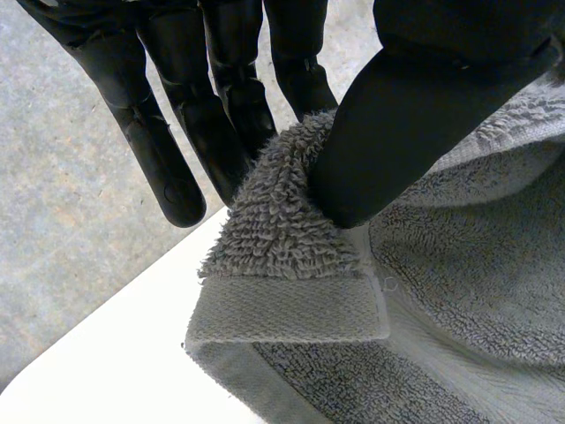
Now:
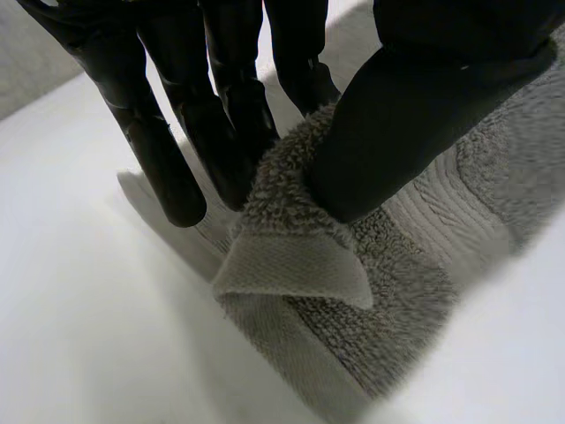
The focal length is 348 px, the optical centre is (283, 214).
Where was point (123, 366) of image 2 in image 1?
out of view
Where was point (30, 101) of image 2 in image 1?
[156, 258]
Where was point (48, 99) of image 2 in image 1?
[170, 255]
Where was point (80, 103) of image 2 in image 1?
[198, 258]
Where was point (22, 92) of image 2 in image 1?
[151, 252]
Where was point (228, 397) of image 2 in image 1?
out of view
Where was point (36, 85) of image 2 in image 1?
[161, 245]
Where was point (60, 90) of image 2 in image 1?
[179, 246]
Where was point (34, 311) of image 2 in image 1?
out of view
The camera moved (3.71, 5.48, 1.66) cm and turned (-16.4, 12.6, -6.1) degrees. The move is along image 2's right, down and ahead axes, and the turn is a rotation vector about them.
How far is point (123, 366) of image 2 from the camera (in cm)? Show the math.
Same point in image 1: out of view, so can't triangulate
Depth ≈ 25.3 cm
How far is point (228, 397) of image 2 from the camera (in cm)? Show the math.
Same point in image 1: out of view, so can't triangulate
Depth ≈ 23.3 cm
